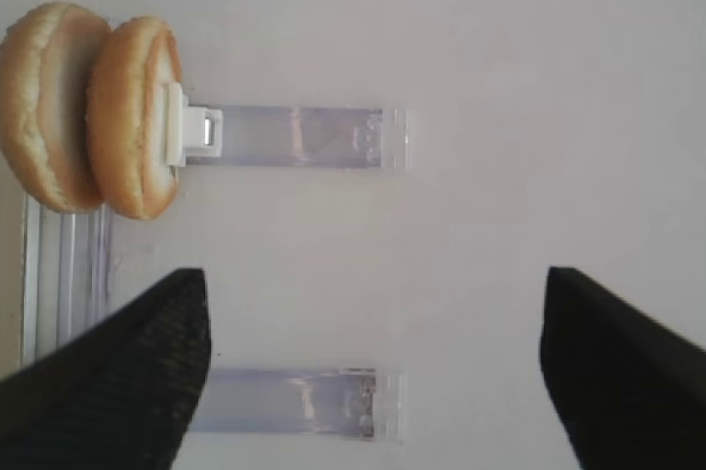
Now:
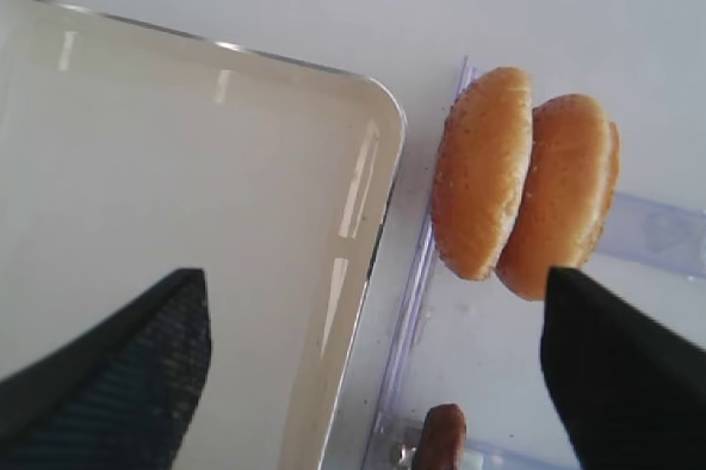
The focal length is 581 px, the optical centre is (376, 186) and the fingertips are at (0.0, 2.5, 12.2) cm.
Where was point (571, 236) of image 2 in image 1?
[117, 145]
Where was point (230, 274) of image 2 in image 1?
out of view
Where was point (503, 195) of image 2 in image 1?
[16, 118]
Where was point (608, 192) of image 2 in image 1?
[145, 97]
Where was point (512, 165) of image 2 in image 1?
[18, 88]
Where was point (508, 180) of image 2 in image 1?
[17, 103]
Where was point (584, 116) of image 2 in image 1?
[125, 34]
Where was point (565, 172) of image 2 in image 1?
[101, 88]
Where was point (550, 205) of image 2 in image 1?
[96, 122]
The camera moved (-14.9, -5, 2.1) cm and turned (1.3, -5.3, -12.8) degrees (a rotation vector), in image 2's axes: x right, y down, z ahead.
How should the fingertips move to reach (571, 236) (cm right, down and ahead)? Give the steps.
In image 1: (117, 145)
Lens distortion: small
With the camera's turn undone = (117, 145) rotated by (-1.3, 5.3, 12.8) degrees = (192, 111)
Parallax in x = 192 − 571 = -379 px
Pixels from centre = 192 − 376 = -184 px
Depth = (focal length × move right − pixels from centre × move ahead) / parallax = (581 × (-14.9) − (-184) × 2.1) / (-379) = (-8656.9 − (-386.4)) / (-379) = -8270.5 / (-379) = 21.8 cm
Right of the camera = (x − centre x) × depth / focal length = (571 − 376) × 21.8 / 581 = 7.3 cm
Down from the camera = (y − centre y) × depth / focal length = (236 − 186) × 21.8 / 581 = 1.9 cm
Offset = (right, down, depth) − fingertips = (7.3, 1.9, 21.8) − (0.0, 2.5, 12.2) = (7.3, -0.6, 9.6) cm
Is that point where the fingertips would close? no
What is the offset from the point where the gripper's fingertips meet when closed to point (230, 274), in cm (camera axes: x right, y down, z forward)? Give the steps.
In image 1: out of view, so can't triangulate
Depth by eye ≈ 32.4 cm
Right of the camera = (x − centre x) × depth / focal length = (230 − 376) × 32.4 / 581 = -8.1 cm
Down from the camera = (y − centre y) × depth / focal length = (274 − 186) × 32.4 / 581 = 4.9 cm
Offset = (right, down, depth) − fingertips = (-8.1, 4.9, 32.4) − (0.0, 2.5, 12.2) = (-8.1, 2.4, 20.2) cm
Is that point where the fingertips would close? no
